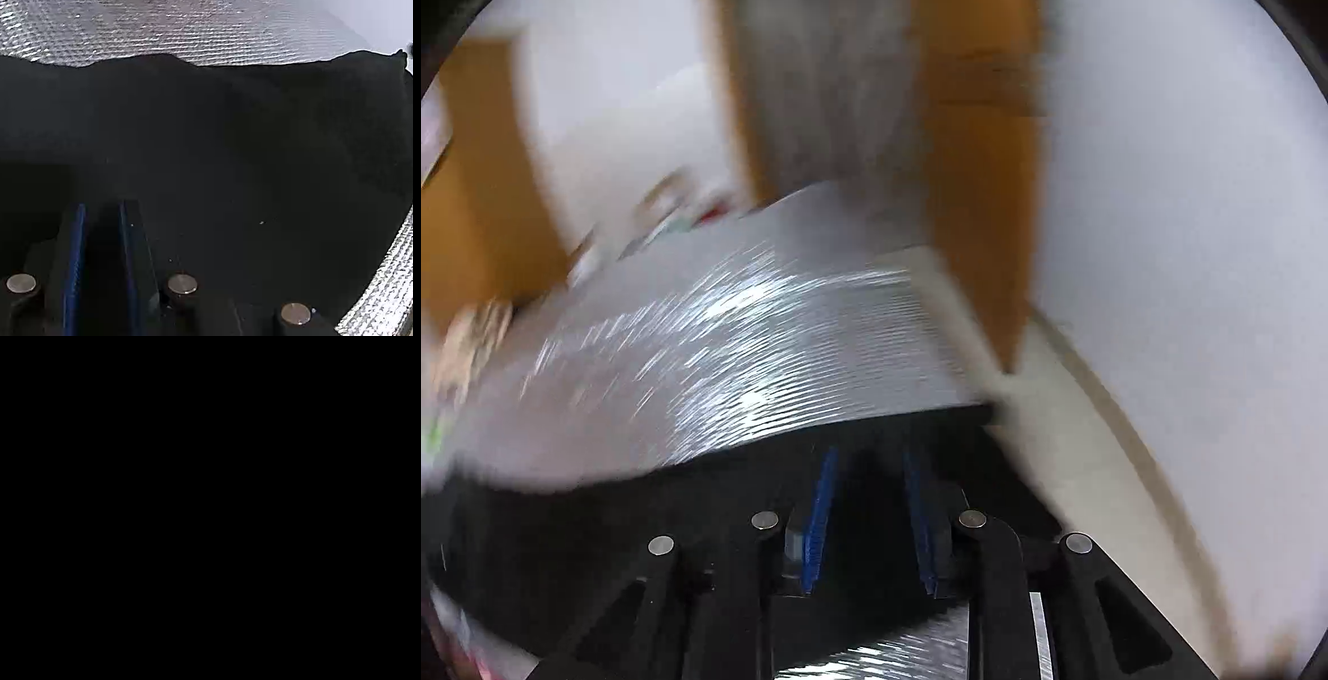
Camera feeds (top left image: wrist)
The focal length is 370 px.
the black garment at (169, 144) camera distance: 6.3 inches
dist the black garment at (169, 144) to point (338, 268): 4.1 inches
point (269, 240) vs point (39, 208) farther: point (269, 240)
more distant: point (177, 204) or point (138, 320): point (177, 204)
